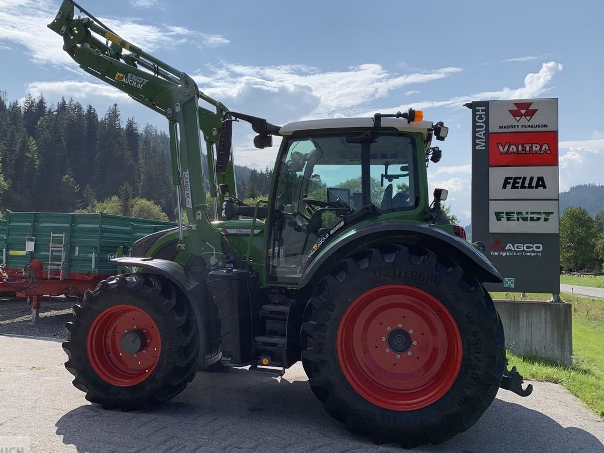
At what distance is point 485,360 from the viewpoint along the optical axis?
3.97 meters

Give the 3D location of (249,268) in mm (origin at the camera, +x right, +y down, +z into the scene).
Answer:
(-558, 446, 5236)

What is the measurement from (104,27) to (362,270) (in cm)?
470

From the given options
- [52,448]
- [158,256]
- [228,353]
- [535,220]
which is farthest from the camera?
[535,220]

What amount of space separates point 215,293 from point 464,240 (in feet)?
7.83

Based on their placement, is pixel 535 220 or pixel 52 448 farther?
pixel 535 220

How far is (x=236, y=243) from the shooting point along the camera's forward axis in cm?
548

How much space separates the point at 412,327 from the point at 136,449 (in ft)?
8.08

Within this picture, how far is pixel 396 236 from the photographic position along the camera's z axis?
14.6ft

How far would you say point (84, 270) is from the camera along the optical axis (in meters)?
10.6

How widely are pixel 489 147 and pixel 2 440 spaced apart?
831 centimetres

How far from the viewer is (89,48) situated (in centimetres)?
618

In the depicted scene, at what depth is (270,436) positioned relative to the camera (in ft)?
13.8

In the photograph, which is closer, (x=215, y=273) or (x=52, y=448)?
(x=52, y=448)

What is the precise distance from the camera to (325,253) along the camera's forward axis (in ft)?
14.4

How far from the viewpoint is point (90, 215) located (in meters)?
10.8

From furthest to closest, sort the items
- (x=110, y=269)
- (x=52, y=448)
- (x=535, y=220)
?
1. (x=110, y=269)
2. (x=535, y=220)
3. (x=52, y=448)

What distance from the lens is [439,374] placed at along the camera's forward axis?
166 inches

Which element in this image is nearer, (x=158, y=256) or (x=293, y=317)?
(x=293, y=317)

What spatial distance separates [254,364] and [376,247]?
5.36ft

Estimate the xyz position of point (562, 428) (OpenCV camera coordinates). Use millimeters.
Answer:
(2479, 1920, 4757)

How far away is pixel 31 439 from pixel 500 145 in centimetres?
828

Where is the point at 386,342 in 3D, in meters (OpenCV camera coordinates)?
(0.74, 1.02, 4.34)
